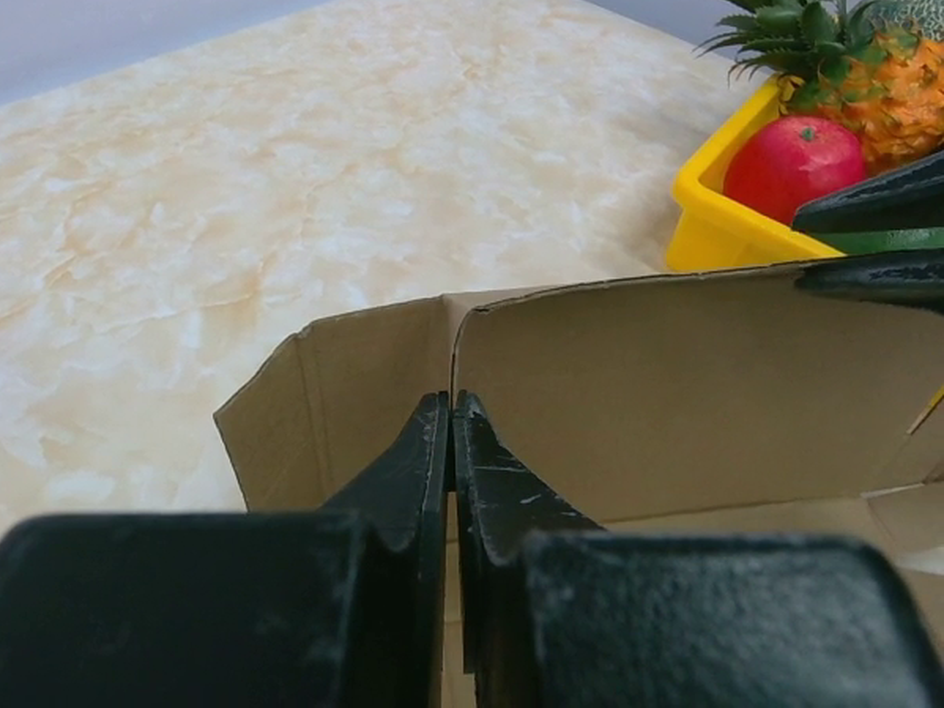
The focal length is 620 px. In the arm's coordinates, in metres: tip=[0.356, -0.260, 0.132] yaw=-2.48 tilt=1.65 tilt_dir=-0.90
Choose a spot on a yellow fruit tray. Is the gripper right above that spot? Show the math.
Yellow fruit tray: at (717, 235)
Where the gripper would land: (424, 595)
Error right in the image ≈ 0.151 m
Error up in the image ≈ 0.183 m
Image right, in the arm's axes = (cos(yaw), sin(yaw)) = (cos(-2.48), sin(-2.48)) = (-0.789, -0.614)
Image up, in the arm's axes = (-sin(yaw), cos(yaw)) = (0.614, -0.789)
Move = error right × image right + error up × image up = 0.151 × (-0.789, -0.614) + 0.183 × (0.614, -0.789) = (-0.007, -0.237) m
New position = tip + move = (0.356, -0.260) + (-0.007, -0.237) = (0.349, -0.497) m
Length of the move = √((-0.007)² + (-0.237)²) = 0.237 m
Lined up (within 0.02 m)? 0.237 ≥ 0.02, so no
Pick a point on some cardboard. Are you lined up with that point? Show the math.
Cardboard: at (721, 401)
Where the gripper would land: (424, 595)
Error right in the image ≈ 0.087 m
Error up in the image ≈ 0.029 m
Image right, in the arm's axes = (cos(yaw), sin(yaw)) = (cos(-2.48), sin(-2.48)) = (-0.789, -0.614)
Image up, in the arm's axes = (-sin(yaw), cos(yaw)) = (0.614, -0.789)
Move = error right × image right + error up × image up = 0.087 × (-0.789, -0.614) + 0.029 × (0.614, -0.789) = (-0.051, -0.076) m
New position = tip + move = (0.356, -0.260) + (-0.051, -0.076) = (0.305, -0.336) m
Length of the move = √((-0.051)² + (-0.076)²) = 0.092 m
Lined up (within 0.02 m)? 0.092 ≥ 0.02, so no
